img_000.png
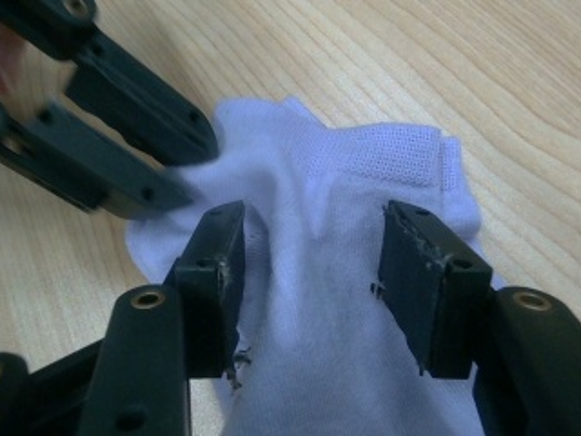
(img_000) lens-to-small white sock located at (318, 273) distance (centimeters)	9.0
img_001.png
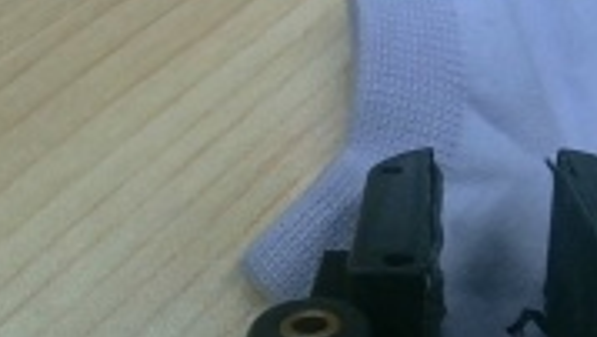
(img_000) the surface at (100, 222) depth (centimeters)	12.8
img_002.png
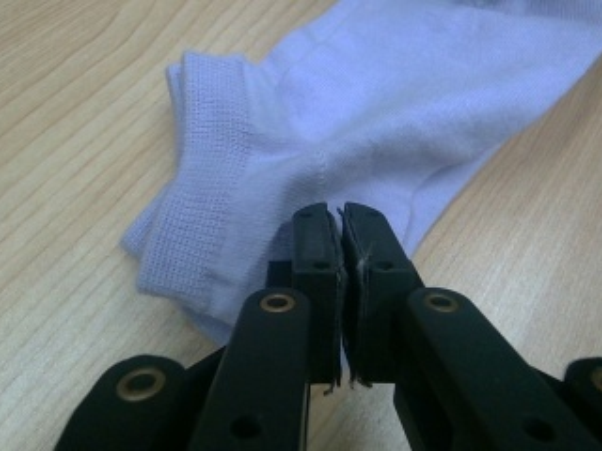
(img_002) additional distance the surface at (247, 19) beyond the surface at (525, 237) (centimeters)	2.7
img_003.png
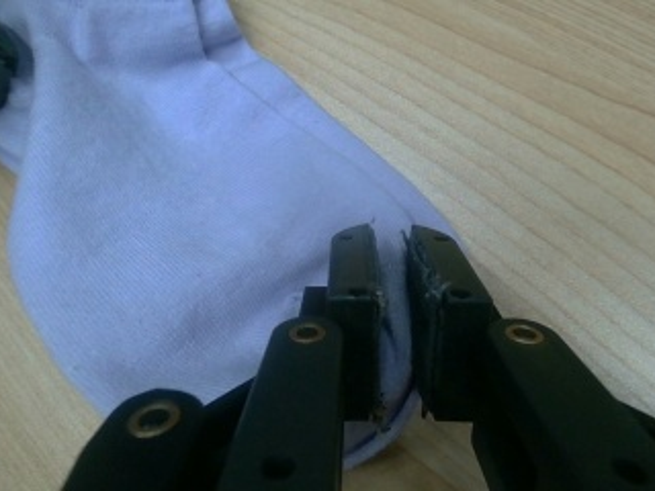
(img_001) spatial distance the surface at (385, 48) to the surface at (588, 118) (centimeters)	3.6
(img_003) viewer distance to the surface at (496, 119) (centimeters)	12.9
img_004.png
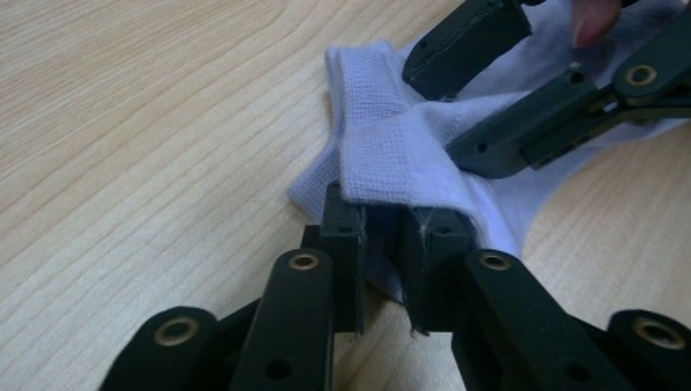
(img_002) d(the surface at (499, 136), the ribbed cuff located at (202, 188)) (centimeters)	8.4
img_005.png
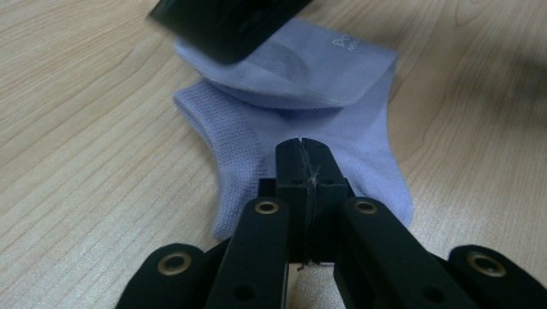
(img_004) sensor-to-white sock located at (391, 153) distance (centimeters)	8.1
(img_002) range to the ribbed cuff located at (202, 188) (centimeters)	9.7
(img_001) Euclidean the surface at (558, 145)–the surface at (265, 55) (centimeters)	5.8
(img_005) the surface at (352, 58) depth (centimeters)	13.5
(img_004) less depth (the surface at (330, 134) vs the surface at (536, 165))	surface at (536, 165)
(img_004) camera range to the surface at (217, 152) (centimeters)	12.2
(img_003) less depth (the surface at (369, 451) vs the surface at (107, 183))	surface at (369, 451)
